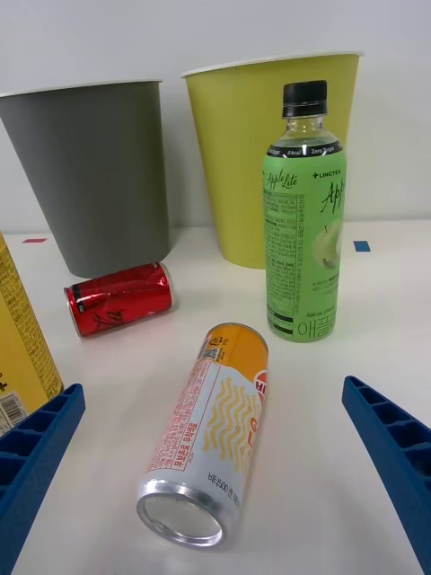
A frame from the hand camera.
At full length, the slim orange-and-pink metal can near (212, 430) measures close to 14 cm.
The depth at the slim orange-and-pink metal can near (212, 430) is 19 cm.
The real-world width of the slim orange-and-pink metal can near (212, 430) is close to 5 cm.
